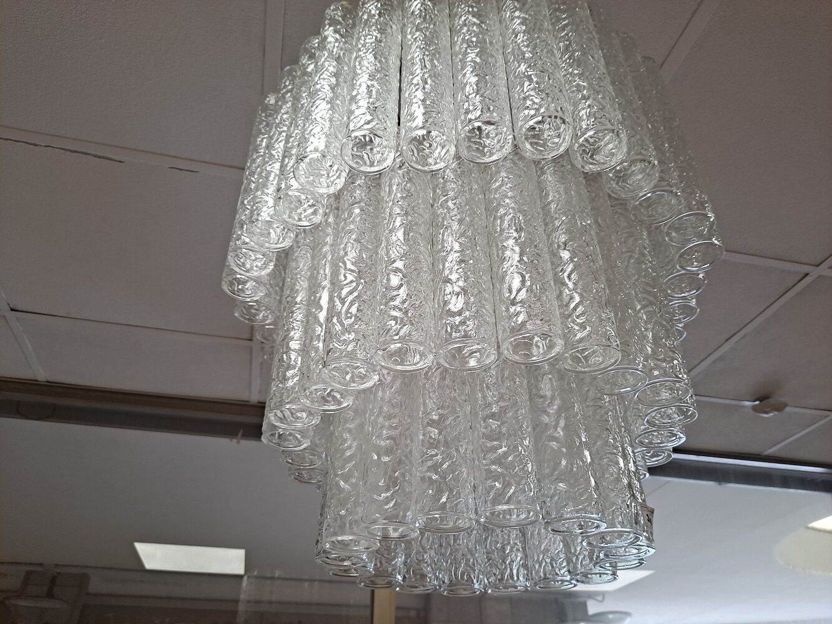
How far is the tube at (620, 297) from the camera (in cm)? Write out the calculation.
Endpoints: (600, 176), (611, 395)
True size ~ 23.8 cm
Size in pixels = sqrt((611 - 600)**2 + (395 - 176)**2) = 219 px
Focal length ~ 600 px
Depth = focal length * true size / size in pixels = 600 * 23.8 / 219 = 65.2 cm
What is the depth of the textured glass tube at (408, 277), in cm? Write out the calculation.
Endpoints: (400, 156), (399, 371)
True size ~ 21.3 cm
Size in pixels = sqrt((400 - 399)**2 + (371 - 156)**2) = 215 px
Depth = focal length * true size / size in pixels = 600 * 21.3 / 215 = 59.4 cm
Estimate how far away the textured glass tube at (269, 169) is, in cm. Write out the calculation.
Endpoints: (285, 68), (282, 250)
True size ~ 22.5 cm
Size in pixels = sqrt((285 - 282)**2 + (250 - 68)**2) = 182 px
Depth = focal length * true size / size in pixels = 600 * 22.5 / 182 = 74.2 cm
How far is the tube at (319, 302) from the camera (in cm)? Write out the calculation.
Endpoints: (330, 197), (346, 408)
True size ~ 23.0 cm
Size in pixels = sqrt((346 - 330)**2 + (408 - 197)**2) = 212 px
Depth = focal length * true size / size in pixels = 600 * 23.0 / 212 = 65.1 cm
